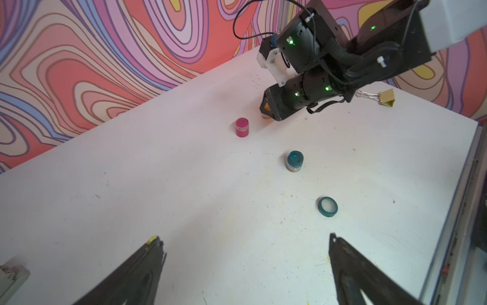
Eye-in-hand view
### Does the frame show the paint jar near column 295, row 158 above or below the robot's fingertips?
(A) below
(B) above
B

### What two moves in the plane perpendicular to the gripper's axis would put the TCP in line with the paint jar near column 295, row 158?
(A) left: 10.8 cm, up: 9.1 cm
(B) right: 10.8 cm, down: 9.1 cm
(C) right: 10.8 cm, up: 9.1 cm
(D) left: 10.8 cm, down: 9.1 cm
B

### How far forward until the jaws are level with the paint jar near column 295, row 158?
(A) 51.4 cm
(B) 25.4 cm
B

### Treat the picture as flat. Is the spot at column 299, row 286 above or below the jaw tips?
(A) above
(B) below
B

